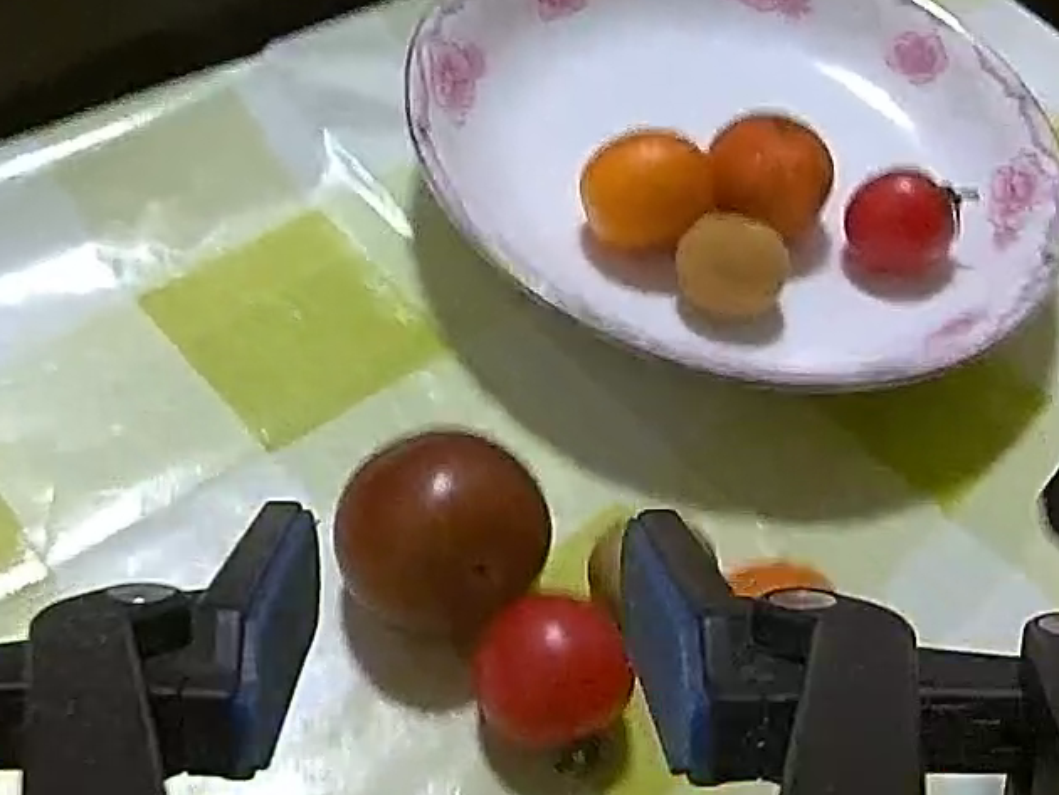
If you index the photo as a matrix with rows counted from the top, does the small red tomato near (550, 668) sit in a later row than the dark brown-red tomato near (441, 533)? yes
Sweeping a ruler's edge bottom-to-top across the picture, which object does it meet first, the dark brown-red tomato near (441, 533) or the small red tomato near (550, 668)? the small red tomato
